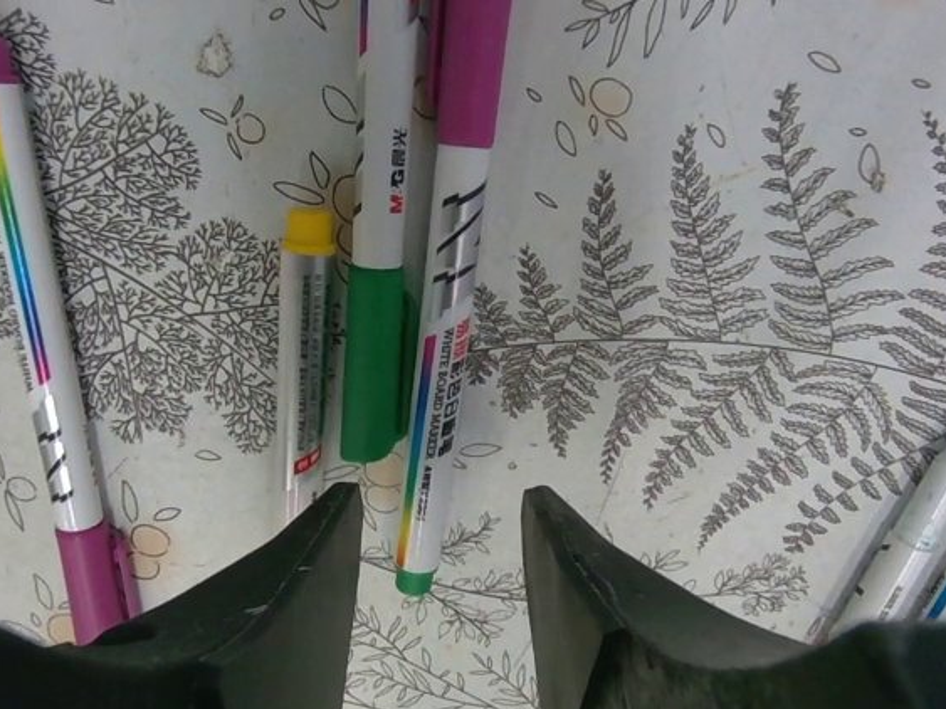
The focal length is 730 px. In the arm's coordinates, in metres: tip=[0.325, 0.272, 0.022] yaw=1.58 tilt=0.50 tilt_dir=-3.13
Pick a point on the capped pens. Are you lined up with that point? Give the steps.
Capped pens: at (26, 286)
Where the gripper would land: (442, 482)
Offset right in the picture: about -0.081 m
Offset up in the picture: about 0.043 m
Picture right, in the arm's axes = (cos(yaw), sin(yaw)) = (cos(1.58), sin(1.58)) = (-0.009, 1.000)
Picture up, in the arm's axes = (-sin(yaw), cos(yaw)) = (-1.000, -0.009)
Move = offset right * picture right + offset up * picture up = -0.081 * (-0.009, 1.000) + 0.043 * (-1.000, -0.009) = (-0.042, -0.081) m
Target = tip + move = (0.325, 0.272) + (-0.042, -0.081) = (0.283, 0.191) m
Distance to move = sqrt((-0.042)^2 + (-0.081)^2) = 0.091 m
Lined up (within 0.02 m)? 0.091 >= 0.02, so no
